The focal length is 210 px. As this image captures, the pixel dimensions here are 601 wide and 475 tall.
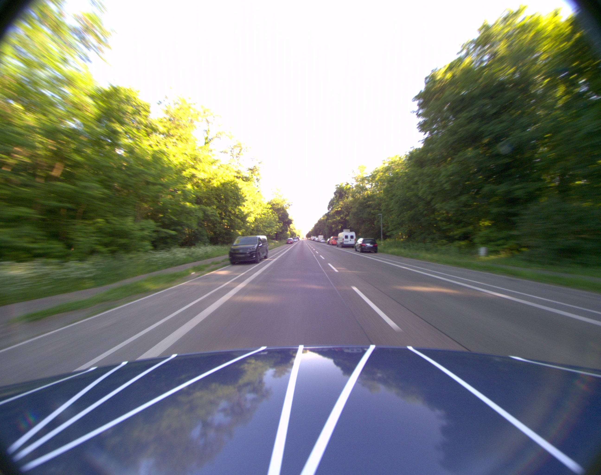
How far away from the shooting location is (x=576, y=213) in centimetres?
987

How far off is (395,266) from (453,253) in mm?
8192

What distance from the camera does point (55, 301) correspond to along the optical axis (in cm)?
695

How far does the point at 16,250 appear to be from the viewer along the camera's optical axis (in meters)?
8.22

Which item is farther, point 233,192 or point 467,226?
point 233,192

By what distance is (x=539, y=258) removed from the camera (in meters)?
11.5

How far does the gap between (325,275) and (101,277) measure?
31.8 ft

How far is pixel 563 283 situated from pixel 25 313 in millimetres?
16528

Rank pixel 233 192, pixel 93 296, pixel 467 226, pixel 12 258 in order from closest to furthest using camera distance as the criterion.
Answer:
pixel 93 296
pixel 12 258
pixel 467 226
pixel 233 192

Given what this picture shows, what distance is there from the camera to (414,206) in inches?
958

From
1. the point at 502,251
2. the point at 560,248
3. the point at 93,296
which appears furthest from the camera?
the point at 502,251

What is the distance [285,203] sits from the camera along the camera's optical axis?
77.5m

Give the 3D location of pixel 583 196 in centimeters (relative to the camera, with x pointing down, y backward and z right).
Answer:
(-229, -1118, 1496)

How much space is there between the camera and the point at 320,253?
2181 centimetres

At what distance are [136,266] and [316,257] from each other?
1169 cm

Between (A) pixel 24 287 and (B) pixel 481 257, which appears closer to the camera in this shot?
(A) pixel 24 287

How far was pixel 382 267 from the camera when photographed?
11521mm

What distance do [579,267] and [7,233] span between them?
23.4 m

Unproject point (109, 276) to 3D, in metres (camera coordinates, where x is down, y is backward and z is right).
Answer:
(1.68, -9.82, -8.94)

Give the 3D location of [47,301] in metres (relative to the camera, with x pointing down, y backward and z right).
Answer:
(2.05, -7.08, -8.52)

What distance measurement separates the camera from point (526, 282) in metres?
7.80

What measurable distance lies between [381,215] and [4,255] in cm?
3752
